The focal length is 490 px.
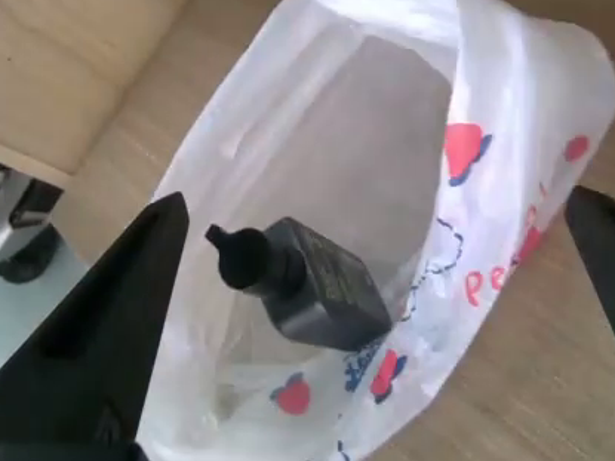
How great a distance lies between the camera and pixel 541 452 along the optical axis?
0.874 feet

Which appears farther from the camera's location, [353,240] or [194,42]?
[194,42]

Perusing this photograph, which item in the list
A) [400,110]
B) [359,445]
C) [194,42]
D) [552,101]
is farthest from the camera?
[194,42]

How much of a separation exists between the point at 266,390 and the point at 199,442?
57 millimetres

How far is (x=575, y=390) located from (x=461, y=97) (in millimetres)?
185

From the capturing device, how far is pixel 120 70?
1.791 feet

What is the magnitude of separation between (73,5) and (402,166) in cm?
36.7

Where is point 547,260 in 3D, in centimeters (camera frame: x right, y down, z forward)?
(15.3, 1.9, 29.9)

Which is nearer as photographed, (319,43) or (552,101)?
(552,101)

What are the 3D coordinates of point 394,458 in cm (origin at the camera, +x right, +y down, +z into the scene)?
(5.6, 14.6, 30.5)

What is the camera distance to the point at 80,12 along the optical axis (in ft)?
1.614

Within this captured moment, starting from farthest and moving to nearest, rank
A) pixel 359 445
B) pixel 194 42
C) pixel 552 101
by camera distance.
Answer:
pixel 194 42 → pixel 359 445 → pixel 552 101

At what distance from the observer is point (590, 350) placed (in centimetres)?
27.2

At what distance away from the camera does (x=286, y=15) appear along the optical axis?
285mm

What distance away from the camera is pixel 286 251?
24.0cm

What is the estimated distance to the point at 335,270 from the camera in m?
0.270

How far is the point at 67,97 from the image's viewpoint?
0.530 metres

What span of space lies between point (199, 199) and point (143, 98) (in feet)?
1.074

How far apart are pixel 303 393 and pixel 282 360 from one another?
0.101 ft

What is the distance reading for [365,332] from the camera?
285mm

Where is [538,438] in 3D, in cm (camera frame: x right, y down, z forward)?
(13.3, 12.0, 27.0)

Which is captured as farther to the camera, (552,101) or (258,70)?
(258,70)

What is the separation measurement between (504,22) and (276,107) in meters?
0.143
